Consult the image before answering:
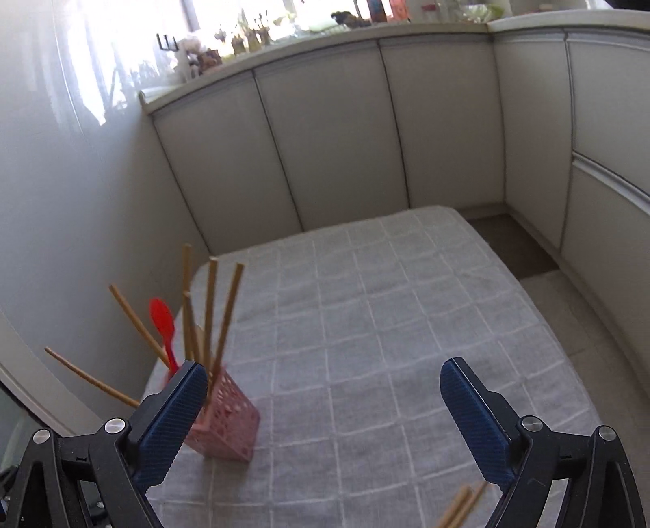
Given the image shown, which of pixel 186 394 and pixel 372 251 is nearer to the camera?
pixel 186 394

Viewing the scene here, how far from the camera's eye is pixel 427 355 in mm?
337

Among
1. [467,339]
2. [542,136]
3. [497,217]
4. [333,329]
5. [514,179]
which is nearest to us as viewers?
[467,339]

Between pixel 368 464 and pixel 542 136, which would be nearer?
pixel 368 464

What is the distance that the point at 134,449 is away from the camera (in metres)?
0.048

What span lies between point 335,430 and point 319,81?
894 millimetres

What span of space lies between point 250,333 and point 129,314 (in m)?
0.205

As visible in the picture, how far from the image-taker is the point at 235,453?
26.2 centimetres

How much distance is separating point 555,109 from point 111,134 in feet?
3.952

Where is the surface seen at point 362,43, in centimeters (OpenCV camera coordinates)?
(10.6, -68.8, 70.9)

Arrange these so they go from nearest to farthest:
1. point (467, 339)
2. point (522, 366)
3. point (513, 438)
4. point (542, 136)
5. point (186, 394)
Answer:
point (513, 438) → point (186, 394) → point (522, 366) → point (467, 339) → point (542, 136)

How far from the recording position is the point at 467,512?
18.4cm

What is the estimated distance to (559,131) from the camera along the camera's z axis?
0.553 m

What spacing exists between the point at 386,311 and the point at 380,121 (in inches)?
27.32

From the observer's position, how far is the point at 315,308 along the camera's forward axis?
1.507 ft

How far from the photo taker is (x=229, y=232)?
3.568 feet

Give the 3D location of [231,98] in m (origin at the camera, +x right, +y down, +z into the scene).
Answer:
(-0.298, -0.549, 0.801)

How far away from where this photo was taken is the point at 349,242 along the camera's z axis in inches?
22.71

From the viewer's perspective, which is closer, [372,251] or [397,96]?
[372,251]

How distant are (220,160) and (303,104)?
33.1 centimetres

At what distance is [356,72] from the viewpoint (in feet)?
2.514

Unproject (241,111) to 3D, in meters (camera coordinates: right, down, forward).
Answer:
(-0.270, -0.511, 0.830)

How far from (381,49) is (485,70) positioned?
0.357 m
